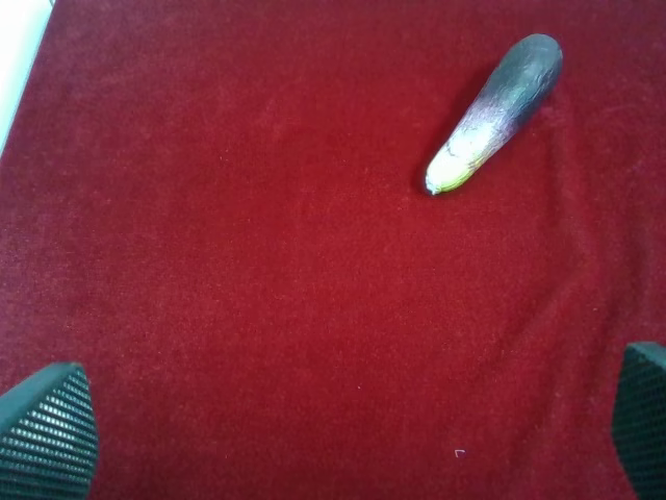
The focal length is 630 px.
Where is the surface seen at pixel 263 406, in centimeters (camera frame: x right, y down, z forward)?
(-4.2, 9.0, 37.1)

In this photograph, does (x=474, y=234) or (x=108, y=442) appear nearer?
(x=108, y=442)

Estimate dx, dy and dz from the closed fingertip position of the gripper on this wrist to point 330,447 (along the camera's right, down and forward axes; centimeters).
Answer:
(-0.7, 8.1, 23.6)

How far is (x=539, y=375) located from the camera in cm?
37.3

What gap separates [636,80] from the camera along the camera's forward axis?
498 mm

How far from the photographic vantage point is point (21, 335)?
15.88 inches

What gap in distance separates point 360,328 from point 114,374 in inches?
5.96

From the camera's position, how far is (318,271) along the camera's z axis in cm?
41.9

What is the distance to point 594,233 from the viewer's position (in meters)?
0.42

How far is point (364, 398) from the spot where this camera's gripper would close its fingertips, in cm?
25.7

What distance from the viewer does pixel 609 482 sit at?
0.34m

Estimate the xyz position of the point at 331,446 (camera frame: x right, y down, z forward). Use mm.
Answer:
(-3, 109, 356)

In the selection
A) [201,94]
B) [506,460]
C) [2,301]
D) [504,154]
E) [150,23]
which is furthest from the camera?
[150,23]

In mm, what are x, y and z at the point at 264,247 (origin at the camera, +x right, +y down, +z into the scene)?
(-49, -3, 432)

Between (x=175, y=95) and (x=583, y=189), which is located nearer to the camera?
(x=583, y=189)

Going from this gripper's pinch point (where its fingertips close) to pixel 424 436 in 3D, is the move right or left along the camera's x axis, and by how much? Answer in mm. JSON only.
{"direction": "right", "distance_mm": 45}

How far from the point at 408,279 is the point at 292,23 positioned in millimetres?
275

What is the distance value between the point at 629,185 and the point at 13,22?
0.53 metres

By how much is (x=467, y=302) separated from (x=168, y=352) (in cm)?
18.9

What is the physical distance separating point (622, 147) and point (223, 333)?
0.31m

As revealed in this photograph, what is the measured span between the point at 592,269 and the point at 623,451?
0.31 m

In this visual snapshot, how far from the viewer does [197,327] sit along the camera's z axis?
0.40 meters

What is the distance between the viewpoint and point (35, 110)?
0.51 m

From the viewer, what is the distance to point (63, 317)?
16.13 inches

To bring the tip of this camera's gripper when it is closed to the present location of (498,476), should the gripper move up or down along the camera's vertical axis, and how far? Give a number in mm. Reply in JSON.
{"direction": "down", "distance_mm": 93}

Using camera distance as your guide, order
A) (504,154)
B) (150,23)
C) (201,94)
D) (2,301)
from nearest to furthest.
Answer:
(2,301) < (504,154) < (201,94) < (150,23)
